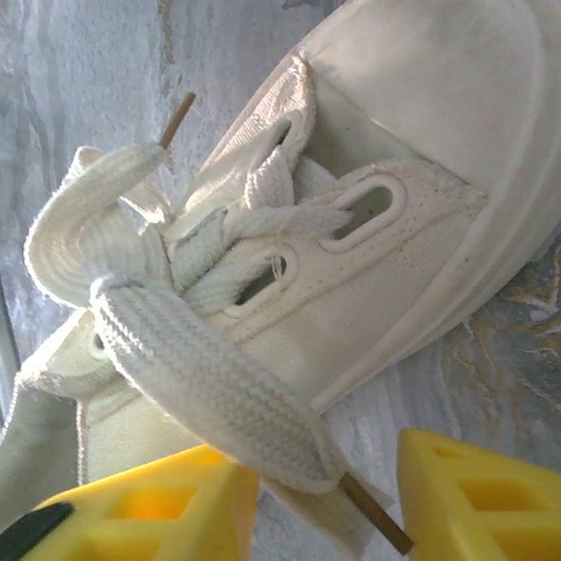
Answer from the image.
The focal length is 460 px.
Would the gripper have to move left or right to meet the shoe at (413, 151)? Answer: Right, no doubt.
What's the camera depth reading for the shoe at (413, 151)? Answer: I'd say 10.6 centimeters.
vertical offset, wrist-cam image, gripper line to the shoe at (413, 151) Answer: 5.4 centimeters up.
